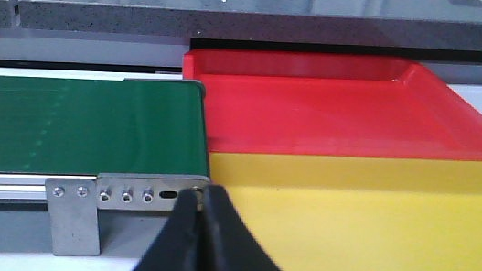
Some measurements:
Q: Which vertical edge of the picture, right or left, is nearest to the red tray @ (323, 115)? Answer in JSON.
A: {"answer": "right"}
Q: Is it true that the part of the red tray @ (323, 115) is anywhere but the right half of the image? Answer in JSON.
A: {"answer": "no"}
